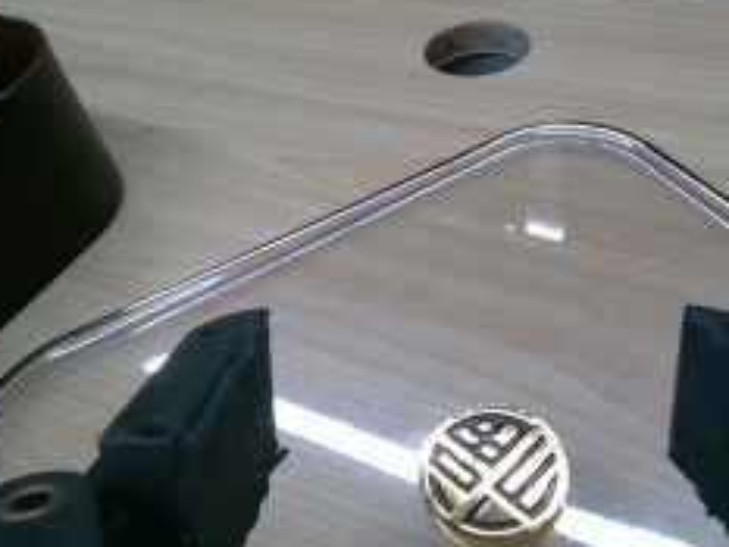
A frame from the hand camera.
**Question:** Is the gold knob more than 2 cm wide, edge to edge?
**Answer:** yep

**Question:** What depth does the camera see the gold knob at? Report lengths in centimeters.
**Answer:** 14.9 cm

